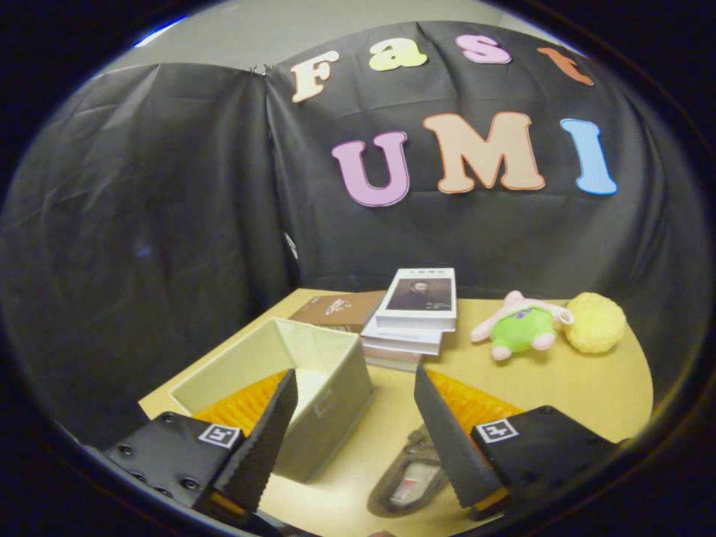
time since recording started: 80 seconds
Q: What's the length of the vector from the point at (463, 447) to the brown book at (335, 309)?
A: approx 24.0 in
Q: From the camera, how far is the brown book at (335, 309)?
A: I'd say 25.9 in.
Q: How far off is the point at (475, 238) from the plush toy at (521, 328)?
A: 18.8 in
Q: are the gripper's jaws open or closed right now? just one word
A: open
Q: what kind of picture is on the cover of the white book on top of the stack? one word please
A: portrait
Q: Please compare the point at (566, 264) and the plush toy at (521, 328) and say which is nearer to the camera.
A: Should be the plush toy at (521, 328).
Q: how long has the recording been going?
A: 80 seconds so far
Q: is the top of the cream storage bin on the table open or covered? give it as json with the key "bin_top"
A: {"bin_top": "open"}
